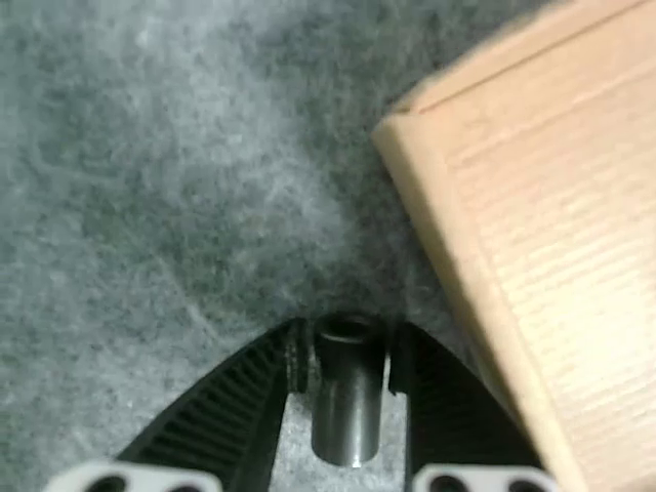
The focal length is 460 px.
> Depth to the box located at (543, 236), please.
Its depth is about 0.114 m.
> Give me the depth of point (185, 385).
It's roughly 0.124 m from the lens.
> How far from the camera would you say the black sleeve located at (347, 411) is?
It's 0.105 m away.
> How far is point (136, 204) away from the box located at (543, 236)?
Best guess: 0.101 m.
